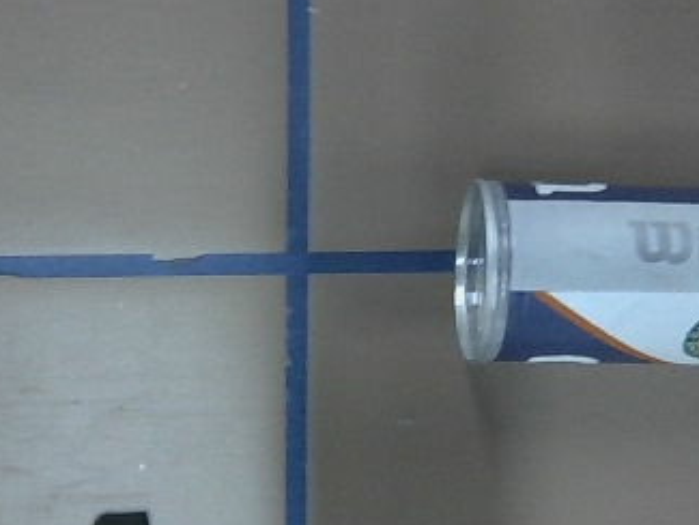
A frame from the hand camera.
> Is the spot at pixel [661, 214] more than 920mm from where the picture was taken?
Nope.
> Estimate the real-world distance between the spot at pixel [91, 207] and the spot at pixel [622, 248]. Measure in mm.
227mm.
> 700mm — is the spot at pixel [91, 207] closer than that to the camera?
Yep.
